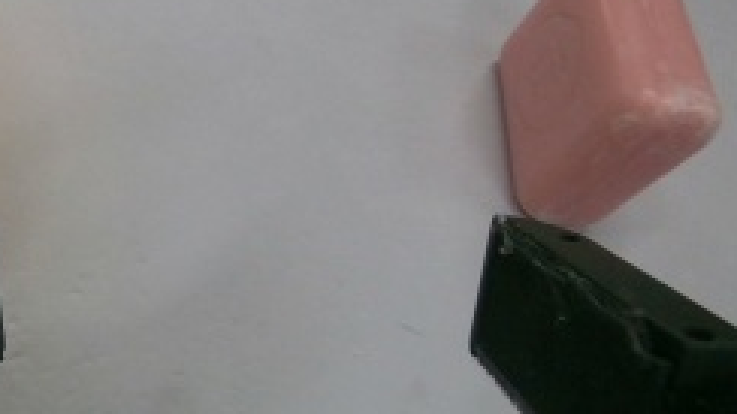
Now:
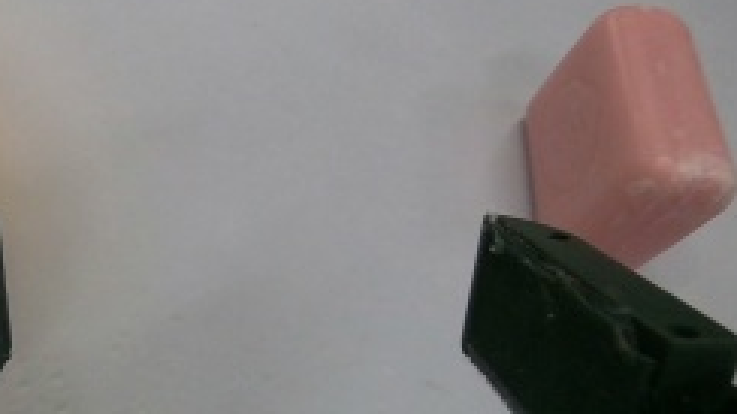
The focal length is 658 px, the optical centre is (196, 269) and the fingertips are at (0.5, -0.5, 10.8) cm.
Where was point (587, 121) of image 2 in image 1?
[568, 57]
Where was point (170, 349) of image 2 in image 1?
[136, 292]
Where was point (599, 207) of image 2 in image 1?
[579, 144]
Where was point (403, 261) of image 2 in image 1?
[379, 203]
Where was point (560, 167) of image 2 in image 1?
[538, 107]
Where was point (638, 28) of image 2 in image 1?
out of view
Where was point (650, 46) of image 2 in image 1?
out of view
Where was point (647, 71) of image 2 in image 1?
[631, 4]
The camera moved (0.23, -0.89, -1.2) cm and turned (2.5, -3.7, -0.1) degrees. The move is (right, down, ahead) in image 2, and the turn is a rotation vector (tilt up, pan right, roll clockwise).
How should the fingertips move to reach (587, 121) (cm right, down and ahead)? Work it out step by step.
Same point in image 1: (568, 57)
Lens distortion: small
Corrected for the turn = (568, 57) rotated by (-2.5, 3.7, 0.1) degrees = (621, 81)
Parallax in y = 81 - 121 = -40 px
Pixels from centre = 81 - 269 = -188 px
Depth = (focal length × move down - pixels from centre × move ahead) / parallax = (658 × (-0.89) - (-188) × (-1.2)) / (-40) = (-585.62 - 225.6) / (-40) = -811.22 / (-40) = 20.3 cm
Right of the camera = (x - centre x) × depth / focal length = (587 - 196) × 20.3 / 658 = 12.1 cm
Down from the camera = (y - centre y) × depth / focal length = (121 - 269) × 20.3 / 658 = -4.6 cm
From the fingertips = (right, down, depth) - fingertips = (12.1, -4.6, 20.3) - (0.5, -0.5, 10.8) = (11.6, -4.1, 9.5) cm
Between the fingers? no
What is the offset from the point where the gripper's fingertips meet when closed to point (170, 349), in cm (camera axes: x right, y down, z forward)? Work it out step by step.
Same point in image 1: (136, 292)
Lens distortion: small
Corrected for the turn = (136, 292) rotated by (-2.5, 3.7, 0.1) degrees = (178, 321)
Parallax in y = 321 - 349 = -28 px
Pixels from centre = 321 - 269 = 52 px
Depth = (focal length × move down - pixels from centre × move ahead) / parallax = (658 × (-0.89) - 52 × (-1.2)) / (-28) = (-585.62 - (-62.4)) / (-28) = -523.22 / (-28) = 18.7 cm
Right of the camera = (x - centre x) × depth / focal length = (170 - 196) × 18.7 / 658 = -0.7 cm
Down from the camera = (y - centre y) × depth / focal length = (349 - 269) × 18.7 / 658 = 2.3 cm
From the fingertips = (right, down, depth) - fingertips = (-0.7, 2.3, 18.7) - (0.5, -0.5, 10.8) = (-1.2, 2.8, 7.9) cm
Between the fingers? no
